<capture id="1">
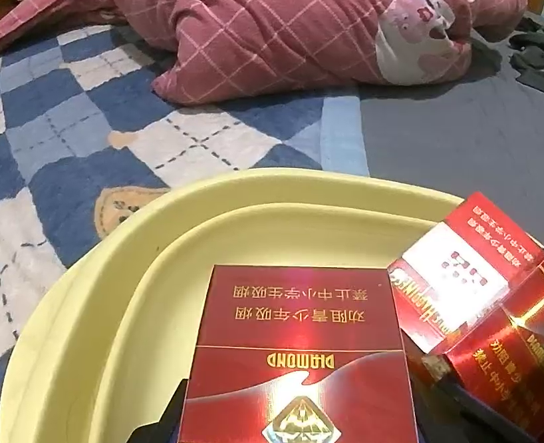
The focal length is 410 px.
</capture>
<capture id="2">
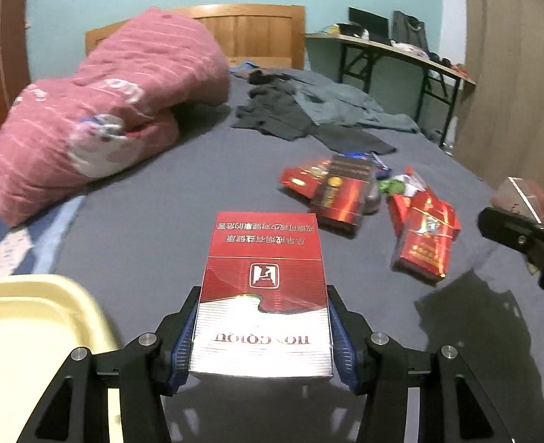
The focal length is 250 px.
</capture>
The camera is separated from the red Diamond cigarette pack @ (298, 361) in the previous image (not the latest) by 9.7 centimeters.
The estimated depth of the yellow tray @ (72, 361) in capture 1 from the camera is 13.3 centimeters.
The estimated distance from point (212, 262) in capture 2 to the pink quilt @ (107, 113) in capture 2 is 33.3 centimeters.
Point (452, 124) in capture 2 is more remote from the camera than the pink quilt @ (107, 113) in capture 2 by 131.0 centimeters.
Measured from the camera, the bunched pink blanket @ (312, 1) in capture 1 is 31.9 centimeters away.
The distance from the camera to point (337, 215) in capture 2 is 26.8 centimeters.
